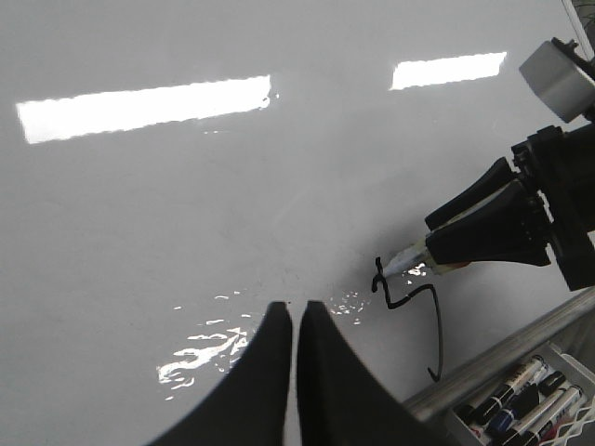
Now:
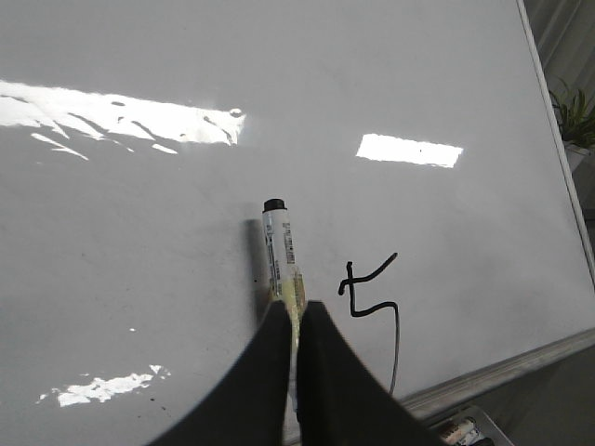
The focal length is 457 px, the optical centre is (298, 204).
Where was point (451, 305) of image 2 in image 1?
[490, 270]
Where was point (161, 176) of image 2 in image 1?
[183, 227]
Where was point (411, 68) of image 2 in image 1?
[413, 34]
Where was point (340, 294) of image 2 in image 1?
[374, 291]
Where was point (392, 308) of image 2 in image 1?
[429, 290]
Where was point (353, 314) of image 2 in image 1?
[390, 306]
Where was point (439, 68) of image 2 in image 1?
[444, 23]
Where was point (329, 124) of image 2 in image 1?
[335, 124]
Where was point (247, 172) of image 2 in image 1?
[262, 199]
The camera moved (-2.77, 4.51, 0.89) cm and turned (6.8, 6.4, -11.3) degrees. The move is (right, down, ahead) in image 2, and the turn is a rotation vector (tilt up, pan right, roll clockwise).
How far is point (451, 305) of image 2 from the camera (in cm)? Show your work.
Match in image 1: (490, 270)
Lens distortion: small
Without the rotation = (490, 270) rotated by (-6.8, -6.4, 11.3) degrees = (416, 354)
Shift in y = 354 - 305 = 49 px
Pixels from centre = 354 - 204 = 150 px
Depth = (focal length * move down - pixels from centre * move ahead) / shift = (457 * 4.51 - 150 * 0.89) / 49 = (2061.07 - 133.5) / 49 = 1927.57 / 49 = 39.3 cm
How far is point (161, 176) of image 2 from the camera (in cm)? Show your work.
Match in image 1: (183, 227)
Lens distortion: small
Without the rotation = (183, 227) rotated by (-6.8, -6.4, 11.3) degrees = (118, 254)
Shift in y = 254 - 176 = 78 px
Pixels from centre = 254 - 204 = 50 px
Depth = (focal length * move down - pixels from centre * move ahead) / shift = (457 * 4.51 - 50 * 0.89) / 78 = (2061.07 - 44.5) / 78 = 2016.57 / 78 = 25.9 cm
